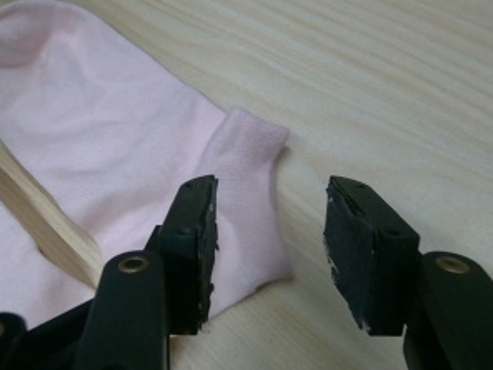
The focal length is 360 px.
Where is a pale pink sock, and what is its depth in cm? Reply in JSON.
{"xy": [112, 130], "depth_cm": 17.4}
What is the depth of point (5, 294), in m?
0.140
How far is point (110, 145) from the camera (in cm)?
17.1
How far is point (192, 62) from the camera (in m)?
0.179
